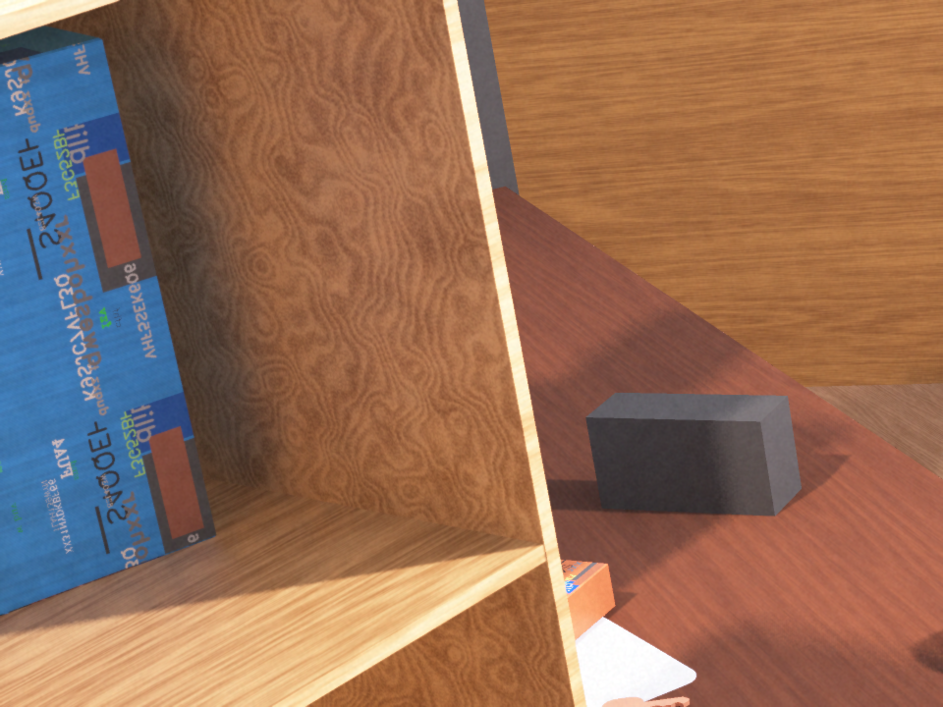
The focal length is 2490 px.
20 centimetres of clearance, enough for the block at x=694, y=453? Write 1 for yes and 0 for no. Answer: 1
What size is the block at x=694, y=453 along its longest edge? Use a full sentence. Answer: In real life, the block at x=694, y=453 is about 13 centimetres long.
What's the range from the camera to the block at x=694, y=453? Use a full sentence. Answer: The distance between the lens and the block at x=694, y=453 is 150 centimetres.
